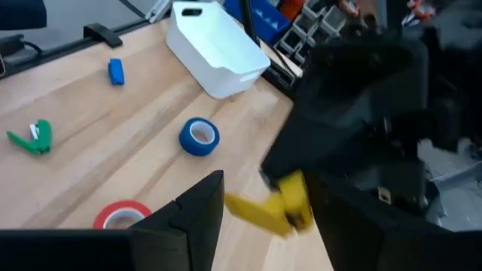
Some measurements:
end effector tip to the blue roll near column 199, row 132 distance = 11.8 in.
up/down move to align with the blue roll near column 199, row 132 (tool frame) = Down by 3.0 in.
